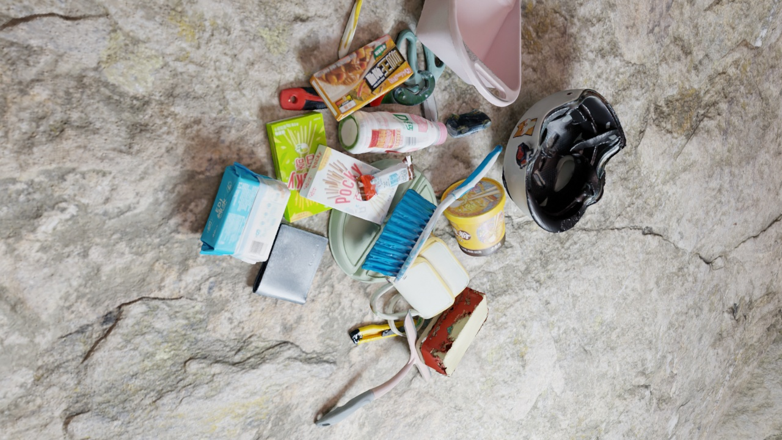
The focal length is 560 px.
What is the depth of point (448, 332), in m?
1.06
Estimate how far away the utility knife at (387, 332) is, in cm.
107.3
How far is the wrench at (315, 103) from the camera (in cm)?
88.8
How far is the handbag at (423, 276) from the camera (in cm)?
101.8
